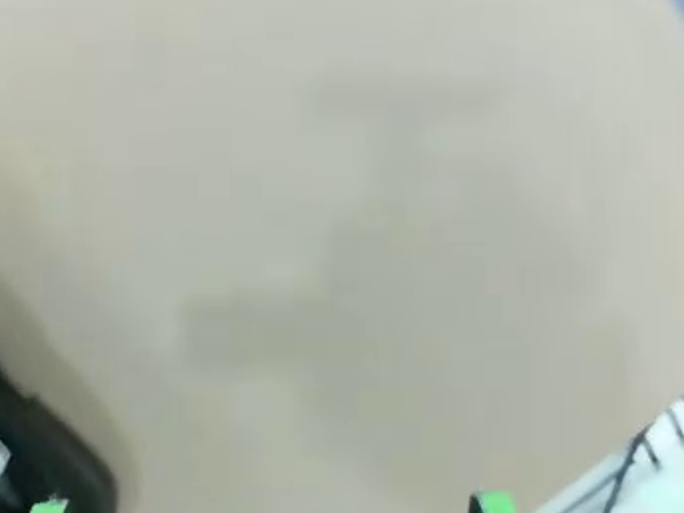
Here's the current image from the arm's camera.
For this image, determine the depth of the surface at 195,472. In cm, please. Roughly 34.4 cm
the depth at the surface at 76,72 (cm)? Roughly 33.1 cm
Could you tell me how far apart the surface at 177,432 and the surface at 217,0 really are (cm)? Roughly 21.5 cm
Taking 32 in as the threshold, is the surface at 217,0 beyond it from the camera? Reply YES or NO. NO
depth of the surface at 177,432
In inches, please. Roughly 13.5 in
